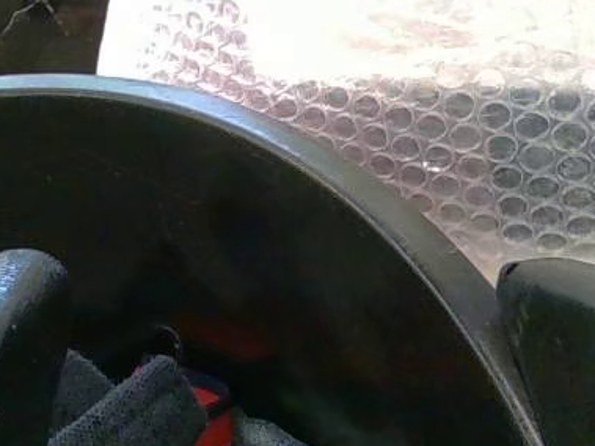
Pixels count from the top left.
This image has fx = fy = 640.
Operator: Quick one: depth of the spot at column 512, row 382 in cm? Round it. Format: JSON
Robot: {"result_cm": 11}
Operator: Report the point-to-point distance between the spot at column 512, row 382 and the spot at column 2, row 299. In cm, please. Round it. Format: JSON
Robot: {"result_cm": 8}
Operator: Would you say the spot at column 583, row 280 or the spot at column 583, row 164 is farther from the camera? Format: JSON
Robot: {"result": "spot at column 583, row 164"}
